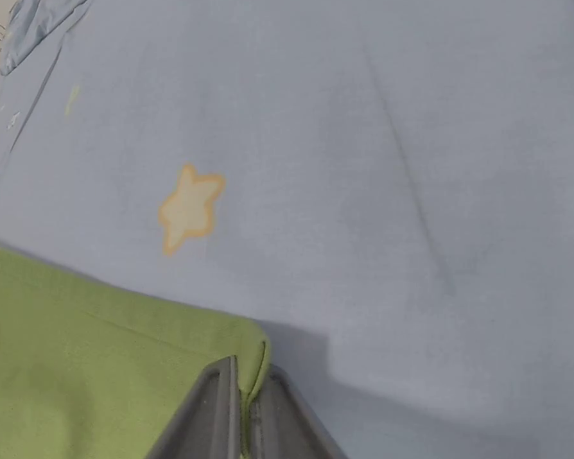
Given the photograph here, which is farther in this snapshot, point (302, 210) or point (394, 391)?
point (302, 210)

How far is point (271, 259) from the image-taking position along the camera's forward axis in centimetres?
10.3

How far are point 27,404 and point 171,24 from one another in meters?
0.255

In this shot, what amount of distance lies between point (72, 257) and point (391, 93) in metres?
0.169

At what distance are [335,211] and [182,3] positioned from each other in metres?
0.215

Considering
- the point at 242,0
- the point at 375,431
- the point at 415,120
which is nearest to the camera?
the point at 375,431

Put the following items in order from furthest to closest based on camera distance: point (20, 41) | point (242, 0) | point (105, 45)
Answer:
point (20, 41), point (105, 45), point (242, 0)

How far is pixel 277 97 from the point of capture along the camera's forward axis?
0.125m

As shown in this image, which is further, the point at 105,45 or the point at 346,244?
the point at 105,45

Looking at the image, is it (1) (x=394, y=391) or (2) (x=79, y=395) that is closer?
(1) (x=394, y=391)

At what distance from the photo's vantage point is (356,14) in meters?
0.121

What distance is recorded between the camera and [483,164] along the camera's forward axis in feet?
0.272

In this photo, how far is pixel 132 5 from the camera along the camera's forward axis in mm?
268

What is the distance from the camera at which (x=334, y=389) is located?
8.2 cm

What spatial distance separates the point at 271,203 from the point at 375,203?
0.112ft

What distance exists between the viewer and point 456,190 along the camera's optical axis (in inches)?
3.33

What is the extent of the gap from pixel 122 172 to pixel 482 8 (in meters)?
0.176

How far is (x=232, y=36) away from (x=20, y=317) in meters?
0.206

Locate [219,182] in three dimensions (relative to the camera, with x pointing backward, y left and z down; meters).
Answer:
(-0.125, 0.026, -0.018)

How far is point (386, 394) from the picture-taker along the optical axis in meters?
0.077

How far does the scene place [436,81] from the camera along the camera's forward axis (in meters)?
0.096

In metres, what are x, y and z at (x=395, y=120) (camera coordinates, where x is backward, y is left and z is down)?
(-0.099, -0.034, -0.033)

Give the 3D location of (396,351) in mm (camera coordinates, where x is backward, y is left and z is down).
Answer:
(-79, -27, 30)
